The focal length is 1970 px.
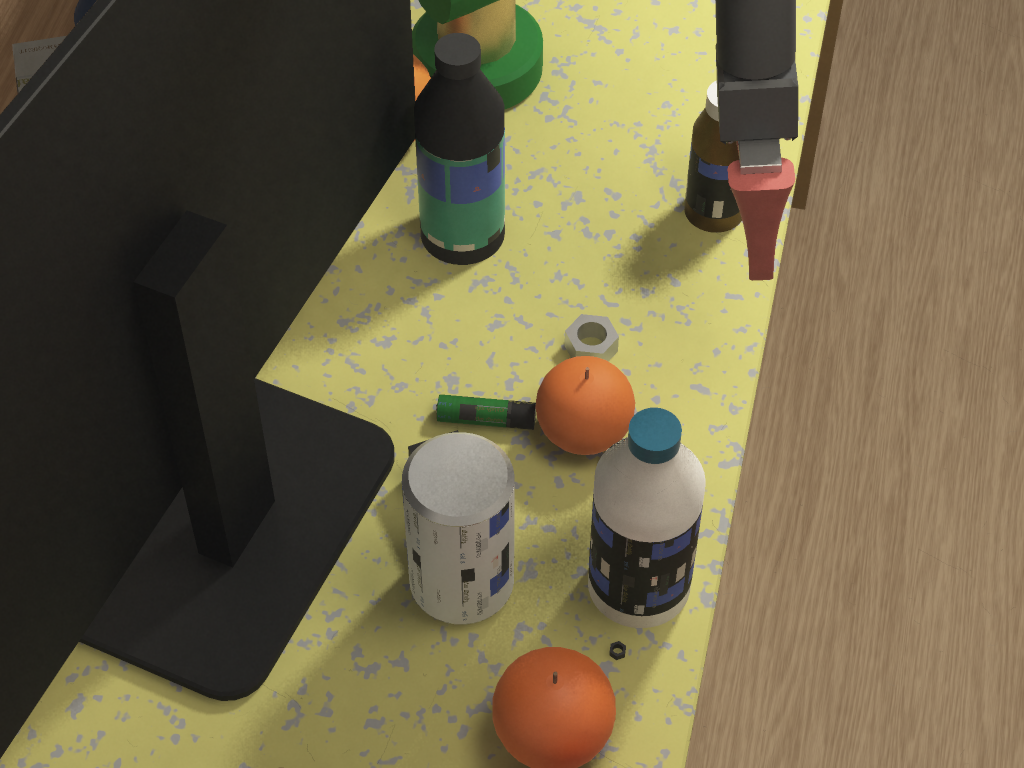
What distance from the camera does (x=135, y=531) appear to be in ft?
3.770

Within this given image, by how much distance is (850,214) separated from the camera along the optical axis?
2462 mm

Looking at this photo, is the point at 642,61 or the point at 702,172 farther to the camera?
the point at 642,61

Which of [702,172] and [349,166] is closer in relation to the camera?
[349,166]

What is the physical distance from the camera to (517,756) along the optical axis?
44.99 inches

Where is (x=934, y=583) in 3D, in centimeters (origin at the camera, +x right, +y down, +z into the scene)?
(45.9, 21.7, 214.6)

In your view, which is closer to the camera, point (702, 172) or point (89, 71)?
point (89, 71)

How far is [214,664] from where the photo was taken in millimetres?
1202

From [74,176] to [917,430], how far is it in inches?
58.94

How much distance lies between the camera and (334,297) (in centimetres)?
138.6

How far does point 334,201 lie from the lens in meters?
1.262

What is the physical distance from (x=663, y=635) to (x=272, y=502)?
264mm

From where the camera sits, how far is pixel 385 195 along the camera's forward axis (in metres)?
1.443

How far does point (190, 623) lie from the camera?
1.219m

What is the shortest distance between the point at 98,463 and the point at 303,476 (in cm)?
23.1

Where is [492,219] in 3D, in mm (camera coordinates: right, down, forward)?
(-14, -115, 1378)

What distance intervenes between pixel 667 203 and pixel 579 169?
0.235 feet
